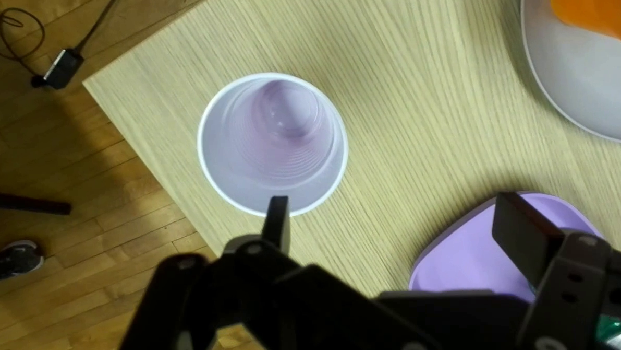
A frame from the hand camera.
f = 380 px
**Can you see whether the purple tray at pixel [467, 265] or the magenta cup at pixel [275, 144] is farther from the camera?**
the purple tray

**Is point [290, 88] in front of point [145, 225], as seen from the camera?**
yes

**Distance from camera to the Sprite can at pixel [611, 327]: does it exceed 9 inches?**
yes

